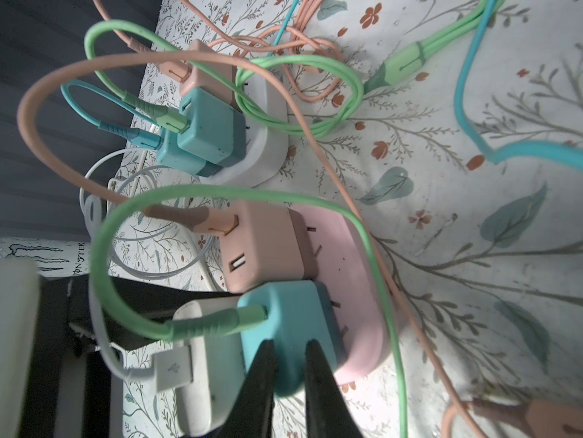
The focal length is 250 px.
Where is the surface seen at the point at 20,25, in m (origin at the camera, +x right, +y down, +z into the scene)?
(-0.449, -0.300, 0.399)

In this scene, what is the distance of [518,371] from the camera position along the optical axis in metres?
0.107

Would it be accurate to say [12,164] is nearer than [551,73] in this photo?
No

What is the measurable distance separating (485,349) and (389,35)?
18.5 cm

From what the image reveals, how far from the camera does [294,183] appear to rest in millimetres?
203

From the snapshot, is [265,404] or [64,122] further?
[64,122]

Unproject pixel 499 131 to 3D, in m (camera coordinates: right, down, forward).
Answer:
(0.105, -0.041, 0.122)

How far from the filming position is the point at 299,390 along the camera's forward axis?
9.0 centimetres

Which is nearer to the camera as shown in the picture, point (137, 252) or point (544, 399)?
point (544, 399)

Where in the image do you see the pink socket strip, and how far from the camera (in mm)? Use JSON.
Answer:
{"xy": [356, 288], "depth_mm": 125}

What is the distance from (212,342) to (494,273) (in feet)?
0.431

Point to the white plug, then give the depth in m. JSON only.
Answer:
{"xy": [203, 379], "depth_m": 0.097}

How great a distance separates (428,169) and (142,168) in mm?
441

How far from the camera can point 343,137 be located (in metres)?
0.180

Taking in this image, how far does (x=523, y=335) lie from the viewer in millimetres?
108

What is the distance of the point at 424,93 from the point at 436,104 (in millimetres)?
11

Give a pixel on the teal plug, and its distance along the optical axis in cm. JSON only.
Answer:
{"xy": [287, 314], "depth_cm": 9.9}

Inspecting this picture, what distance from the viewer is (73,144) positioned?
1.571 feet

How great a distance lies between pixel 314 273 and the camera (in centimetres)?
13.2

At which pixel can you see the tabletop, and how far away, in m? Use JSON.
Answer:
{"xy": [483, 265], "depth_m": 0.119}

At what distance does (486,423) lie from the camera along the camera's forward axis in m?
0.111
